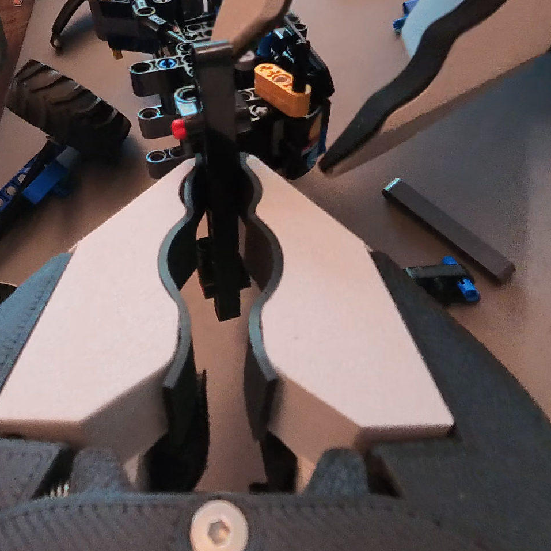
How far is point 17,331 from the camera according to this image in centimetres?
7.5

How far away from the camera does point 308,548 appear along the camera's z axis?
0.053 metres

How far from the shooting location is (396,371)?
76 millimetres

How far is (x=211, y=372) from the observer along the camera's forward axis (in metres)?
0.185

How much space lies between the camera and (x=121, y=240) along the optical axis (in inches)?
3.71

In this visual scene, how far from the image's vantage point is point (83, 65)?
0.827 feet

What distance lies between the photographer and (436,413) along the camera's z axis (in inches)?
2.81

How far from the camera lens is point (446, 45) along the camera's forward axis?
116 millimetres
